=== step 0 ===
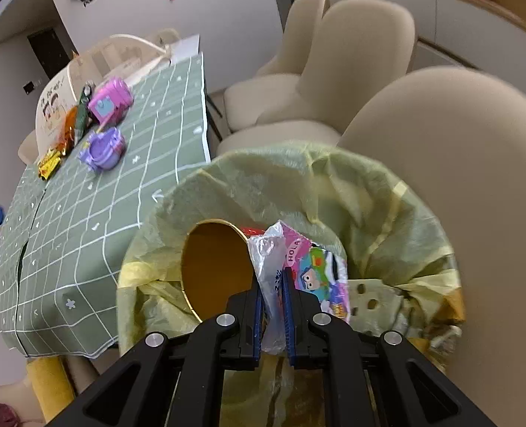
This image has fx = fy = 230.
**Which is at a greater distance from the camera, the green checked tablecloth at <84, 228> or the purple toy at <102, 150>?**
purple toy

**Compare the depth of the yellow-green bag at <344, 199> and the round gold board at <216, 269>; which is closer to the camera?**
round gold board

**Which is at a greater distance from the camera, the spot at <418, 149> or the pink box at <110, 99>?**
pink box at <110, 99>

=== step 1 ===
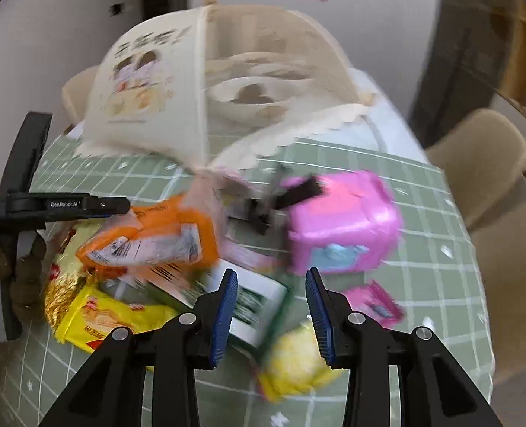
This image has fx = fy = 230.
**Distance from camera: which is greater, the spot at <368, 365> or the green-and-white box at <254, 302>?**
green-and-white box at <254, 302>

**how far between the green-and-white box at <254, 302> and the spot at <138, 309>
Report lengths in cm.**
10.6

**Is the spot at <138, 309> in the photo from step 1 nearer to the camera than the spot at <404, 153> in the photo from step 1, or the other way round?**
spot at <138, 309> in the photo from step 1

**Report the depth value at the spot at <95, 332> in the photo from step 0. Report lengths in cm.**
20.6

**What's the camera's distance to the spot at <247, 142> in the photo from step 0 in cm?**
77.3

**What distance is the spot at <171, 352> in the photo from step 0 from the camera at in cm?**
6.4

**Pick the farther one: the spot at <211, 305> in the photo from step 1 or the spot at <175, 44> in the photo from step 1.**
spot at <175, 44> in the photo from step 1

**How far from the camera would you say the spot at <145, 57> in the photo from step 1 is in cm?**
27.8

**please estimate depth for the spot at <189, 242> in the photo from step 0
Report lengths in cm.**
13.5

